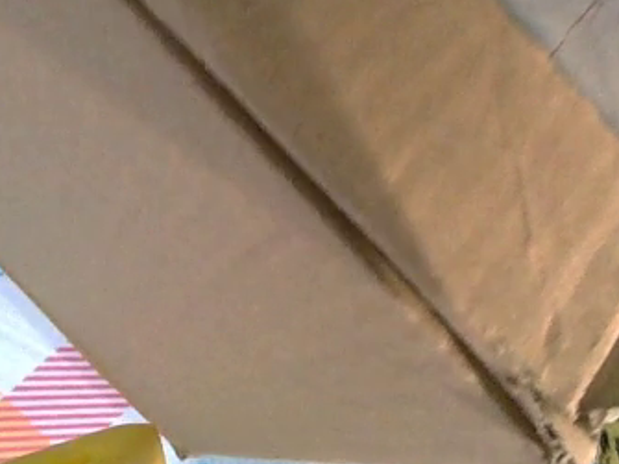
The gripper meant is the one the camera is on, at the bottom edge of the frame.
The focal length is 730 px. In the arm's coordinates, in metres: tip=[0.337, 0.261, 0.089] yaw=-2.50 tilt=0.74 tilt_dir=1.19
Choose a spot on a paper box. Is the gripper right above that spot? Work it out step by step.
Paper box: pixel (209, 111)
Where the gripper would land: (520, 278)
Offset right in the image ≈ -0.053 m
Offset up in the image ≈ 0.014 m
Image right, in the arm's axes = (cos(yaw), sin(yaw)) = (cos(-2.50), sin(-2.50)) = (-0.801, -0.598)
Image up, in the arm's axes = (-sin(yaw), cos(yaw)) = (0.598, -0.801)
Move = offset right × image right + offset up × image up = -0.053 × (-0.801, -0.598) + 0.014 × (0.598, -0.801) = (0.051, 0.020) m
Goal = tip + move = (0.337, 0.261) + (0.051, 0.020) = (0.388, 0.281) m
Distance to move = √(0.051² + 0.020²) = 0.055 m
Lined up (within 0.02 m)? 0.055 ≥ 0.02, so no
